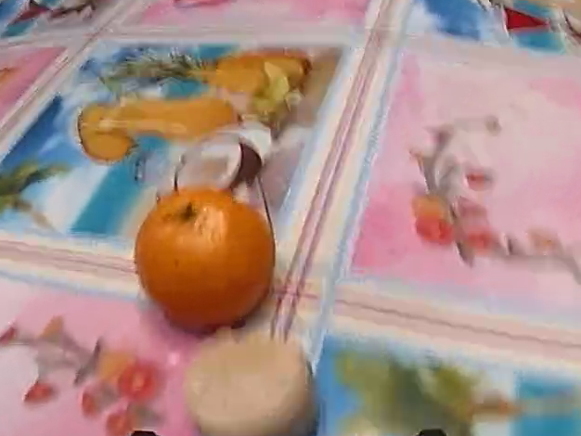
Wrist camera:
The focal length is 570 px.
the small orange at pixel x=205, y=250 grip opening = 4 cm.
